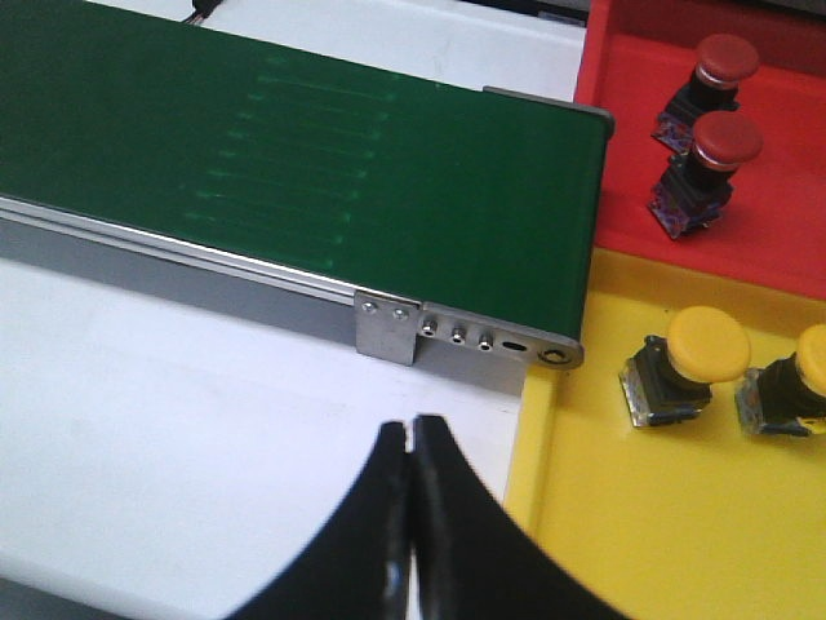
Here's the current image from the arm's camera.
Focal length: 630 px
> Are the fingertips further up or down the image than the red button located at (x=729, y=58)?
Down
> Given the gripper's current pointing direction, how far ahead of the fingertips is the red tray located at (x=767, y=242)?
Approximately 30.4 cm
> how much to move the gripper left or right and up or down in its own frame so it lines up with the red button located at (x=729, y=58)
19.0 cm right, then 6.9 cm up
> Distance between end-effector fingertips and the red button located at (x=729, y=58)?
Approximately 37.9 cm
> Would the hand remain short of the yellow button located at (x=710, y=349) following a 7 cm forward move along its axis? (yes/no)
Yes
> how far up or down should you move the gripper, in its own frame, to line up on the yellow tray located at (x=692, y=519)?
14.9 cm down
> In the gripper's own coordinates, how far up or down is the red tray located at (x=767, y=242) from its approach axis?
4.2 cm down
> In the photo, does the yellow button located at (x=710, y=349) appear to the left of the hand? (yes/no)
No
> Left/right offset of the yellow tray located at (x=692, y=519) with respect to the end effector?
13.9 cm right
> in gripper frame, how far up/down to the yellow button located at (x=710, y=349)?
5.4 cm down
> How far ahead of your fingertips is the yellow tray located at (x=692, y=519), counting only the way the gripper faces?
Approximately 16.7 cm
